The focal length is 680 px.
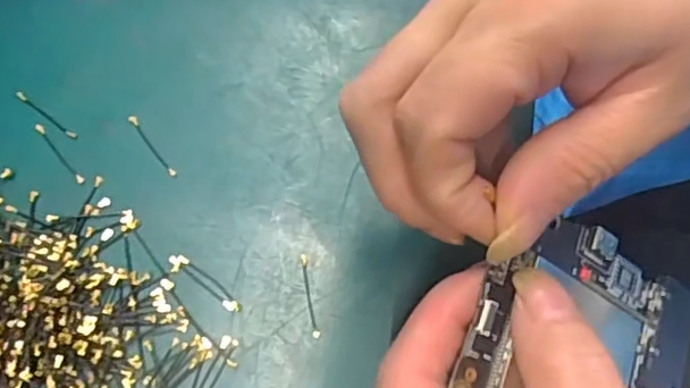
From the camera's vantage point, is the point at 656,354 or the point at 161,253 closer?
the point at 656,354

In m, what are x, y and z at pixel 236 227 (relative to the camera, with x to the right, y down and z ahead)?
(-0.037, 0.011, 0.231)

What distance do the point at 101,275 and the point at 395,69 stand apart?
0.421ft

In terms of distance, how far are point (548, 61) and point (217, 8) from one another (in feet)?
0.506

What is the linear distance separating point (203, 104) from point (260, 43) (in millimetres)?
31

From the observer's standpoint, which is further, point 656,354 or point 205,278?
point 205,278

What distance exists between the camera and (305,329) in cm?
22.4

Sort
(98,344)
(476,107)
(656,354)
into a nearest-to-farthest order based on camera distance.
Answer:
(476,107), (656,354), (98,344)

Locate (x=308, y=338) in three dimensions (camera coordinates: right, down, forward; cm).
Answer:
(-1.2, 4.7, 22.4)

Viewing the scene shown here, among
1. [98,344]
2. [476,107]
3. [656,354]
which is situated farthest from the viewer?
[98,344]

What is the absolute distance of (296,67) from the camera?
0.246 m

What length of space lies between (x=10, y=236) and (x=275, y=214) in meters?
0.087

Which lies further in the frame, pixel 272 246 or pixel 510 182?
pixel 272 246

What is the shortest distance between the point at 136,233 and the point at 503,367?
0.430ft

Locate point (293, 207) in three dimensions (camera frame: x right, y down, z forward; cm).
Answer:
(-1.8, 0.4, 23.2)

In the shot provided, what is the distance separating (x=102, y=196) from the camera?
0.230 metres

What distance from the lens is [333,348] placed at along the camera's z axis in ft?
0.730

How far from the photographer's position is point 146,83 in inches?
9.65

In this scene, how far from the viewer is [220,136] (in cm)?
24.1

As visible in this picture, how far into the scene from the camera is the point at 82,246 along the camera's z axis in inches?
8.89

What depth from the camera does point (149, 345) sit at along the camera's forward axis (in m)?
0.221

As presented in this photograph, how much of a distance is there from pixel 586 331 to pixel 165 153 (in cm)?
15.2

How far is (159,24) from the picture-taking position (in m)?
0.252
